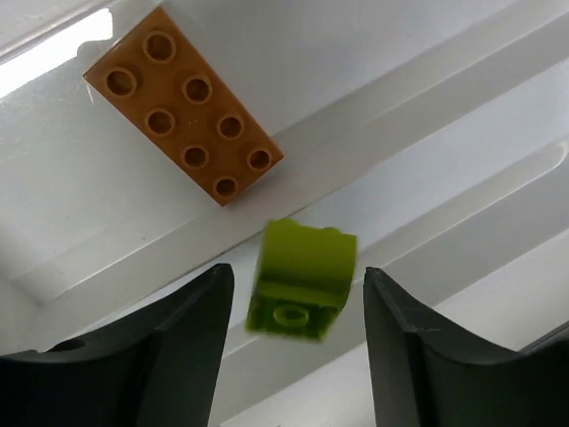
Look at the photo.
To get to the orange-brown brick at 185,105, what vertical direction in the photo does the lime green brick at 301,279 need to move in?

up

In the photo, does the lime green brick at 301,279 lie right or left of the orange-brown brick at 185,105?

right

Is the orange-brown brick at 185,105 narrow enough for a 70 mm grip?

yes

